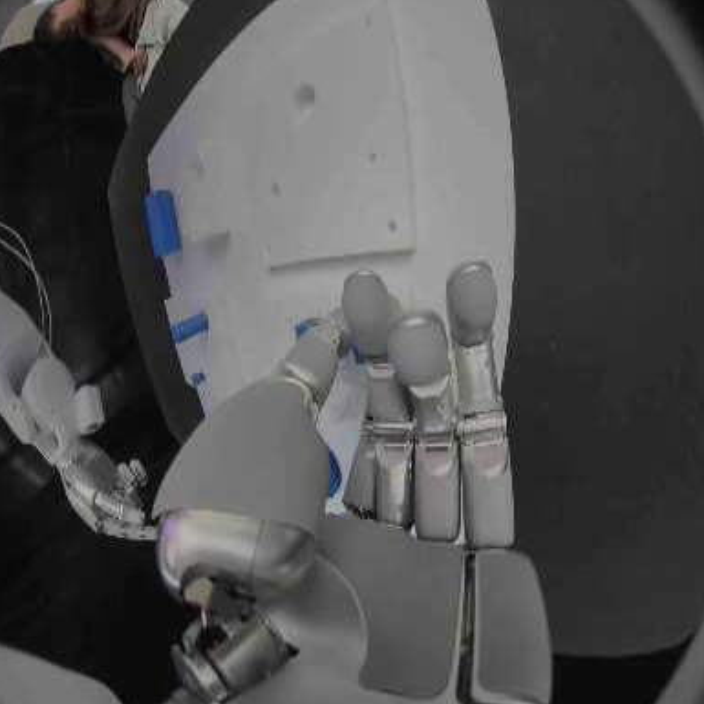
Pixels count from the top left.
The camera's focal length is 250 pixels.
What is the distance between pixel (434,507) and pixel (341,251), measured point to point, in millimetres? A rough figure will do. Number only. 116
Which one is deeper in the image, pixel (516,470) or pixel (161,139)? pixel (161,139)
When you look at this picture and think about how far things are from the camera, which would you say is nearer, pixel (341,251) or pixel (545,288)? pixel (545,288)
Find the depth of pixel (434,507). I need it in millimetres. A rough figure will do. Number only. 83
Please report the distance between the lens and pixel (443,127). I need it in millimetres. A rough figure will do. Number only. 97
How far is pixel (443,211) from where the picture was taken, in millimetres? A rough figure will do. Number only. 112
Give an estimate of the distance between pixel (161,139) and pixel (443,127). I need it in millimetres. A rough figure will do. Number only. 317
Distance, pixel (443,211) to pixel (545,288), in millimetres? A rough figure will do. Number only. 60
